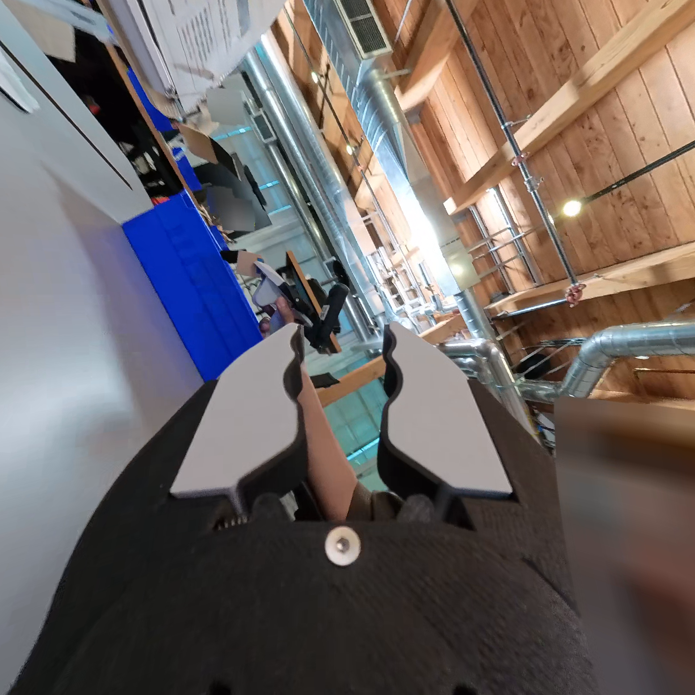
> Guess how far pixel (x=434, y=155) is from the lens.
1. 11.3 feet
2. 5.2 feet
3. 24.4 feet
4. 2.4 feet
1.
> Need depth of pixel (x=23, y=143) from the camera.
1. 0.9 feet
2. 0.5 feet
1.
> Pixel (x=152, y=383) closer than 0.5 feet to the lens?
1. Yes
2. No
2.
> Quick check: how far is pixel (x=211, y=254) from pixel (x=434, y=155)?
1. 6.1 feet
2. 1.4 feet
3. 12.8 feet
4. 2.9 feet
3.
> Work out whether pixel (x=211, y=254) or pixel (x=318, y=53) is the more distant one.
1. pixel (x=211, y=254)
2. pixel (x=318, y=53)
2.
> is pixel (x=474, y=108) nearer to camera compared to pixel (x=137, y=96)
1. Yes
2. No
2.
